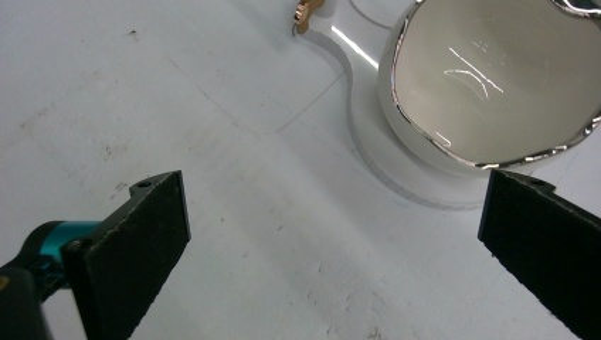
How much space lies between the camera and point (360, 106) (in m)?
0.25

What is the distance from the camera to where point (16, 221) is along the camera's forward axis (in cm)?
22.5

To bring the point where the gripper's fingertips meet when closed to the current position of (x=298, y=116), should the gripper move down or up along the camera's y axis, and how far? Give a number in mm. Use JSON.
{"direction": "up", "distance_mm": 51}

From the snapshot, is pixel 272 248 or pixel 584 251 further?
pixel 272 248

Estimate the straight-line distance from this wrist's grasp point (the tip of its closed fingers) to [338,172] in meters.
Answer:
0.14

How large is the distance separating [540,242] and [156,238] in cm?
9.4

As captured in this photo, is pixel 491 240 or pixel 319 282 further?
pixel 319 282

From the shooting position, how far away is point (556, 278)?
7.0 cm

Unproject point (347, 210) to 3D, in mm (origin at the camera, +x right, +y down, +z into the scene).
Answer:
(37, 32, 242)

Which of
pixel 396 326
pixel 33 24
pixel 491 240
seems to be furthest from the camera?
pixel 33 24

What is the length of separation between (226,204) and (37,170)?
14.9 cm

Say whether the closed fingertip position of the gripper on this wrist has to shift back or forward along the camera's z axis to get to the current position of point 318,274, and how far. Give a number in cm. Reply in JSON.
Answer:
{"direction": "forward", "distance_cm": 11.4}

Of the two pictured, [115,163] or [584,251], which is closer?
[584,251]

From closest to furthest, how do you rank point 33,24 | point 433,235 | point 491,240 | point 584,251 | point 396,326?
point 584,251 → point 491,240 → point 396,326 → point 433,235 → point 33,24

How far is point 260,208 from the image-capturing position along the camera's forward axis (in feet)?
0.78

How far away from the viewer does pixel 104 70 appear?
0.874ft

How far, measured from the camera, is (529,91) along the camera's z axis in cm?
20.9

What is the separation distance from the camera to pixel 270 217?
0.776 feet

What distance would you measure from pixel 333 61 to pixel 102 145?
0.21 metres

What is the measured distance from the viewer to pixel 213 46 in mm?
279

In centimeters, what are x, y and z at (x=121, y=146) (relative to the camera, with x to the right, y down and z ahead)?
(-14.4, -1.8, 24.7)

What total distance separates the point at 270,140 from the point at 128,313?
197 millimetres

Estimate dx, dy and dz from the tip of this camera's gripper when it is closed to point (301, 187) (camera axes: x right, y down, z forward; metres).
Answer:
(-0.008, 0.008, 0.133)

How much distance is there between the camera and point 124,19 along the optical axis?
0.28 metres

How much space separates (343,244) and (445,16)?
0.18 m

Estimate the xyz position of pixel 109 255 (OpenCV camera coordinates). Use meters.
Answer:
(-0.038, 0.017, 0.061)

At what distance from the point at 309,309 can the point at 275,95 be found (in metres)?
0.17
